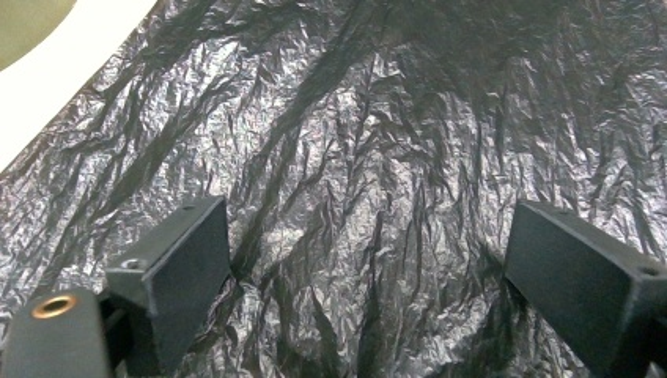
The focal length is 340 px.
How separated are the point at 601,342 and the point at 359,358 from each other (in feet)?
0.186

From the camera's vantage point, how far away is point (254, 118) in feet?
0.434

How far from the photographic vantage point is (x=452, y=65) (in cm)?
15.0

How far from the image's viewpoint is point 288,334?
0.323ft

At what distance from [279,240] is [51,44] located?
0.143 metres

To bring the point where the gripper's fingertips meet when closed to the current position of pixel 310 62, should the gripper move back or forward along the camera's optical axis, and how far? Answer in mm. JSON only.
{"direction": "forward", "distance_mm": 36}

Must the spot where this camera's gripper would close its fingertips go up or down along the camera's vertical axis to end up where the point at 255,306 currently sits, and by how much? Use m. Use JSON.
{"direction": "down", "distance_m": 0.028}

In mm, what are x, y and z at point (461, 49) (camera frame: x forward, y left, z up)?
(155, -58, 63)

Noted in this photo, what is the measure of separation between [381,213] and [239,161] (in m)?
0.054

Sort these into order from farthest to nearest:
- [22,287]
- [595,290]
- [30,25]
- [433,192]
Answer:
1. [30,25]
2. [433,192]
3. [22,287]
4. [595,290]

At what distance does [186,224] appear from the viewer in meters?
0.073

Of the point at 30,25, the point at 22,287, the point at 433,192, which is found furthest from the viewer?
the point at 30,25

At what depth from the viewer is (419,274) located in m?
0.106

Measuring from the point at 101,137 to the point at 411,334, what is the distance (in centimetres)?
12.8

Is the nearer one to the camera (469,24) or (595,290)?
(595,290)

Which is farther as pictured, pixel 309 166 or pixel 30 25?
pixel 30 25

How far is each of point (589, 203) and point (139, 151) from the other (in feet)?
0.523

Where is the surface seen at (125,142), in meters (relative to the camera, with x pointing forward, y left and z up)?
(0.126, 0.077, 0.017)

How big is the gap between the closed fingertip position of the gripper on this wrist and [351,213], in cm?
0.4

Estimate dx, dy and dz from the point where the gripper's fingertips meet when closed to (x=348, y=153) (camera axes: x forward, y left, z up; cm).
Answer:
(1.3, 0.3, 1.9)

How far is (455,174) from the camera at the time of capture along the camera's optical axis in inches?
4.79

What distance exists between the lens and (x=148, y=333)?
0.060 metres

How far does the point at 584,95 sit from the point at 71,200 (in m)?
0.199

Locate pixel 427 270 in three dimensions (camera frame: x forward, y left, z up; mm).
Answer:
(107, -29, -25)

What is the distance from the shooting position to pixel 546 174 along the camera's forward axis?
12.1cm

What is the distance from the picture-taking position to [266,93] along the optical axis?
139mm

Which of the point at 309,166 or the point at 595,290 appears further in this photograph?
the point at 309,166
